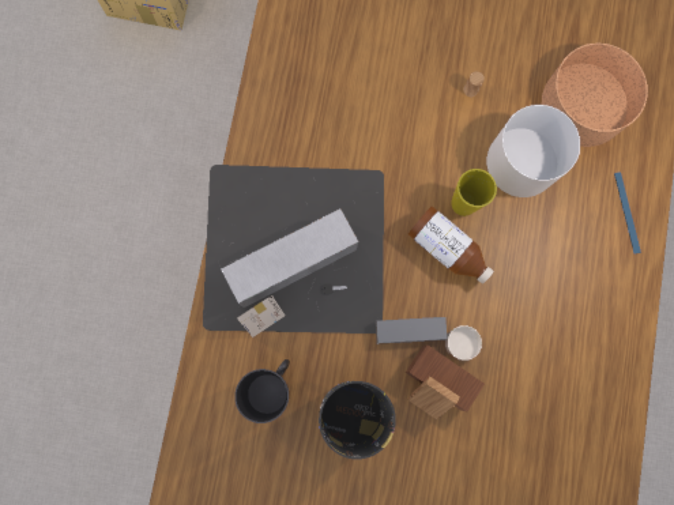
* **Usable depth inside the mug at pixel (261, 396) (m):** 0.101
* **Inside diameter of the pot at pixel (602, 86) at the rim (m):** 0.164
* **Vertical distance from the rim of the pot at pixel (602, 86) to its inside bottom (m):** 0.065
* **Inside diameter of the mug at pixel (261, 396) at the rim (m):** 0.080
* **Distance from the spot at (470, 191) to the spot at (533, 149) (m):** 0.152
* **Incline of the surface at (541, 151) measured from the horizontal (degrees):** 0
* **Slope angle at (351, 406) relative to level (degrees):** 0
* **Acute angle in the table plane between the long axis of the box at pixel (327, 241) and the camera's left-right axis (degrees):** 28
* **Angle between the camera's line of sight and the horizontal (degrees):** 78
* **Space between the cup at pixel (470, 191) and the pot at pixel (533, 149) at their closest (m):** 0.037
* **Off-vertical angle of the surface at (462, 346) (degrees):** 90
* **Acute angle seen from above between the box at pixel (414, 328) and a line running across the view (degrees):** 3
